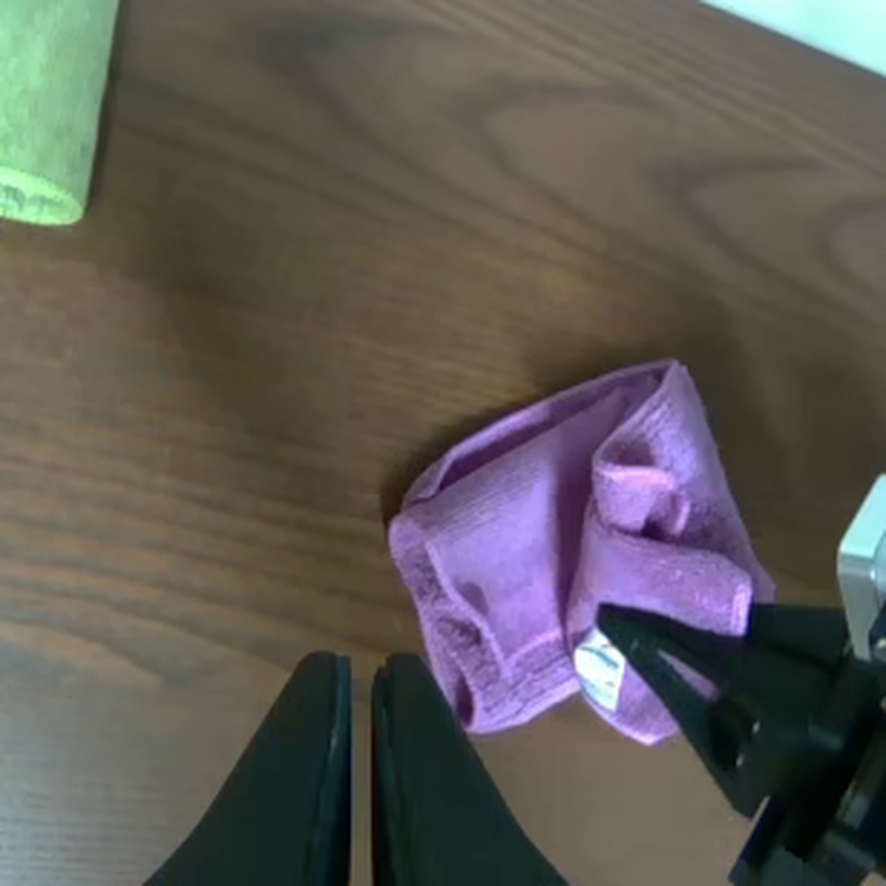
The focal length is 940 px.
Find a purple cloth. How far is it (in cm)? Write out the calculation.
Pixel: (568, 516)
Edge pixels: (419, 609), (722, 482)
Span in pixels = √((722 - 419)² + (609 - 482)²) = 329 px
True span ≈ 13.4 cm
Distance = focal length × true span / span in pixels = 940 × 13.4 / 329 = 38.3 cm
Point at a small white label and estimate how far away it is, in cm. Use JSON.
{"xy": [599, 660], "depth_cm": 34.5}
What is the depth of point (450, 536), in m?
0.356
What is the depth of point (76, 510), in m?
0.331
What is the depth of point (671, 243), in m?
0.443
